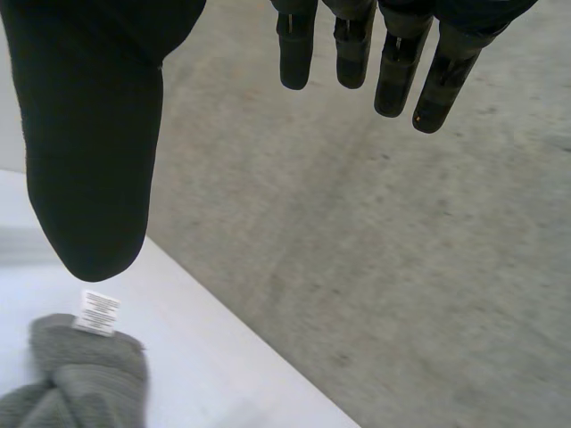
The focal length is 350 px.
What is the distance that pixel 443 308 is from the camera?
1.904ft

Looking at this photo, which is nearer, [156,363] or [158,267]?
[156,363]

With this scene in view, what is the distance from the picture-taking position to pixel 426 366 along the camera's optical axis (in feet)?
1.908

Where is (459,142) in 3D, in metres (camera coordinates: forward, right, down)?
(0.598, 0.302, -0.118)

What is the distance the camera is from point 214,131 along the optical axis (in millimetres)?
806

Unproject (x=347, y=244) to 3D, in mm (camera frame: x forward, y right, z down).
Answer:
(656, 121, 63)

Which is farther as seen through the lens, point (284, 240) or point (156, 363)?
point (284, 240)

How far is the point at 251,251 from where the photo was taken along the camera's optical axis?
2.410 ft

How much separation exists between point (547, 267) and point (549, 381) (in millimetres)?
166

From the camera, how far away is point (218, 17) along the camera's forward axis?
842mm

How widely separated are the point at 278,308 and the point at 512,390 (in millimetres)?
404

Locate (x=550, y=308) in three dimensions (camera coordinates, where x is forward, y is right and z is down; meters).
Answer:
(0.523, 0.403, 0.147)

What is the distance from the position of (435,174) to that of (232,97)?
0.466 meters

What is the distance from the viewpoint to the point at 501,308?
21.57 inches

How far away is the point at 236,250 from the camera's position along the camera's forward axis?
0.749 meters

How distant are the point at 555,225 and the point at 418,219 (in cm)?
19.6

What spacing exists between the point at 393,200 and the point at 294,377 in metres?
0.369

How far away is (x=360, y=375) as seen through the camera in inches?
24.48

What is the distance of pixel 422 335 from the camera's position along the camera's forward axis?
58.9cm

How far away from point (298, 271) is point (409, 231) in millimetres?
220
